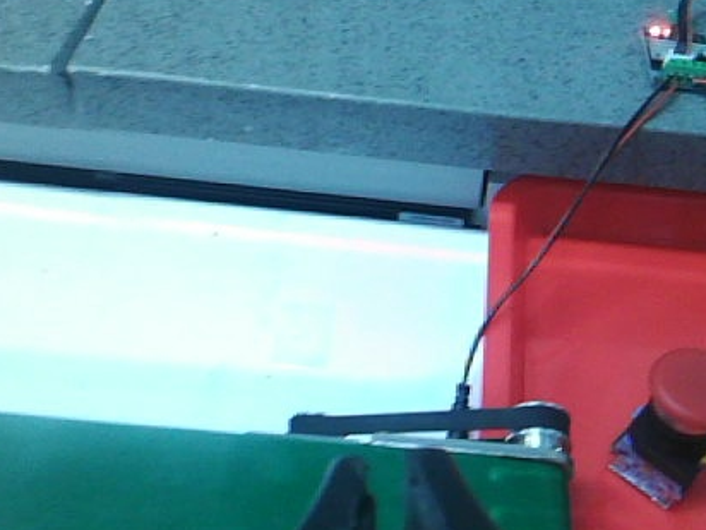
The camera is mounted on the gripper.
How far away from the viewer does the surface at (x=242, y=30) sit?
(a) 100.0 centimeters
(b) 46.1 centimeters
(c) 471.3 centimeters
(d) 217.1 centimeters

b

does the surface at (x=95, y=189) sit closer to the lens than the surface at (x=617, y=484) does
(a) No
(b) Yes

a

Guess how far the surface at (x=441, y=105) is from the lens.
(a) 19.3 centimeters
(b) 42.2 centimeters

b

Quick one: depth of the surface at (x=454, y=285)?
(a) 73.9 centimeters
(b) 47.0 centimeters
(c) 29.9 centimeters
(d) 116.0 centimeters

b

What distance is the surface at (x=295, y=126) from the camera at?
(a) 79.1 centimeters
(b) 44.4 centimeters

b

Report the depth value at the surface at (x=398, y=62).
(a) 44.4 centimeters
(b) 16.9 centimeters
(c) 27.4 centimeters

a

